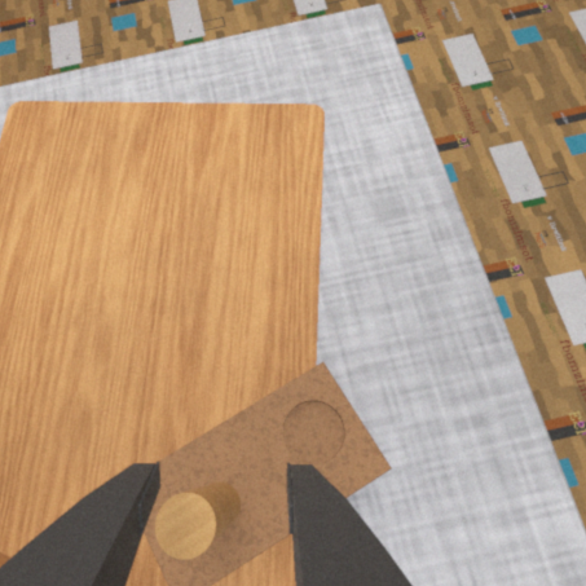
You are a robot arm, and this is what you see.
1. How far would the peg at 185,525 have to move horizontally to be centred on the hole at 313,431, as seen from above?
5cm
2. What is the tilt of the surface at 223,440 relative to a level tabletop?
0 degrees
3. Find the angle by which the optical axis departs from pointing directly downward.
19 degrees
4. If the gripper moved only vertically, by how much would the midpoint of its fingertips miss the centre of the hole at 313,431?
3cm
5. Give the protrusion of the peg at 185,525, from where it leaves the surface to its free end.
6cm
